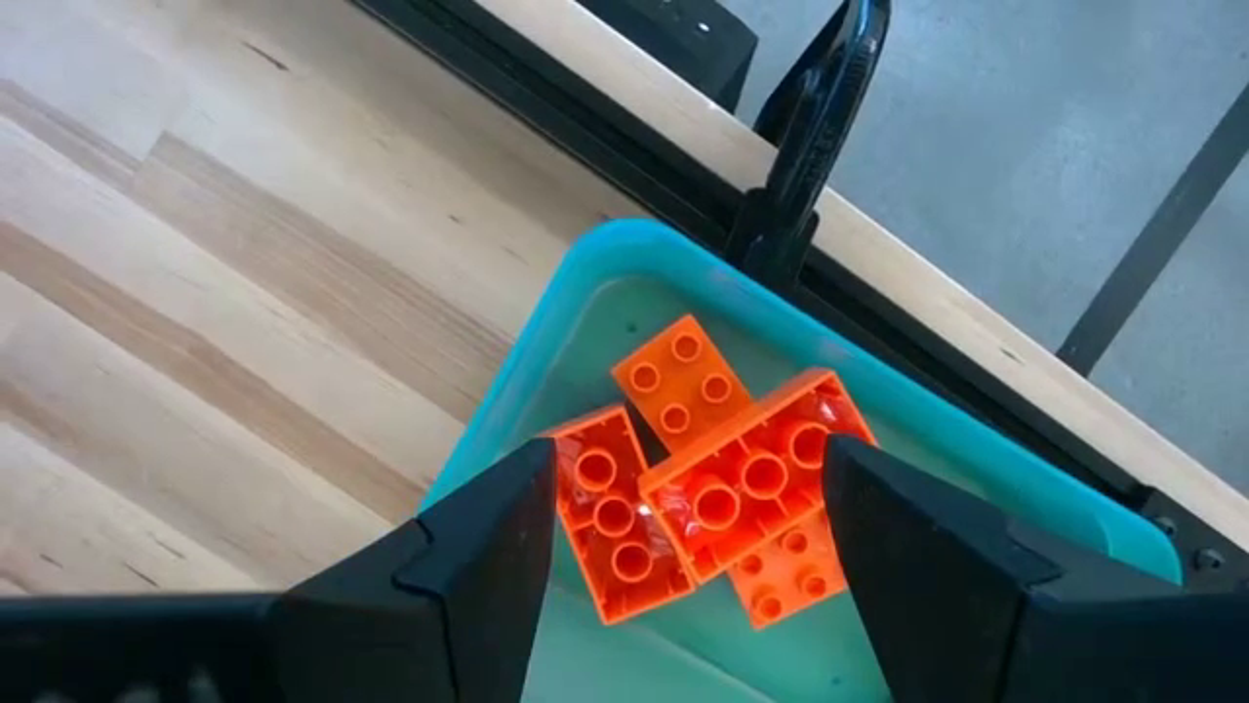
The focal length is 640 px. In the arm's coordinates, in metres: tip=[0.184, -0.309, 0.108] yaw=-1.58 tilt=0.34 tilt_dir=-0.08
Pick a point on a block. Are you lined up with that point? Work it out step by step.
Block: at (678, 381)
Where the gripper would land: (663, 406)
Offset right in the image ≈ 0.005 m
Offset up in the image ≈ 0.008 m
Image right, in the arm's axes = (cos(yaw), sin(yaw)) = (cos(-1.58), sin(-1.58)) = (-0.009, -1.000)
Image up, in the arm's axes = (-sin(yaw), cos(yaw)) = (1.000, -0.009)
Move = offset right × image right + offset up × image up = 0.005 × (-0.009, -1.000) + 0.008 × (1.000, -0.009) = (0.008, -0.005) m
New position = tip + move = (0.184, -0.309) + (0.008, -0.005) = (0.192, -0.314) m
Length of the move = √(0.008² + (-0.005)²) = 0.009 m
Lined up (within 0.02 m)? 0.009 < 0.02, so yes
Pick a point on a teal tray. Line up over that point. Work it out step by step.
Teal tray: at (687, 653)
Where the gripper would land: (663, 406)
Offset right in the image ≈ 0.012 m
Offset up in the image ≈ -0.094 m
Image right, in the arm's axes = (cos(yaw), sin(yaw)) = (cos(-1.58), sin(-1.58)) = (-0.009, -1.000)
Image up, in the arm's axes = (-sin(yaw), cos(yaw)) = (1.000, -0.009)
Move = offset right × image right + offset up × image up = 0.012 × (-0.009, -1.000) + (-0.094) × (1.000, -0.009) = (-0.094, -0.011) m
New position = tip + move = (0.184, -0.309) + (-0.094, -0.011) = (0.090, -0.320) m
Length of the move = √((-0.094)² + (-0.011)²) = 0.095 m
Lined up before the move (within 0.02 m)? 0.095 ≥ 0.02, so no
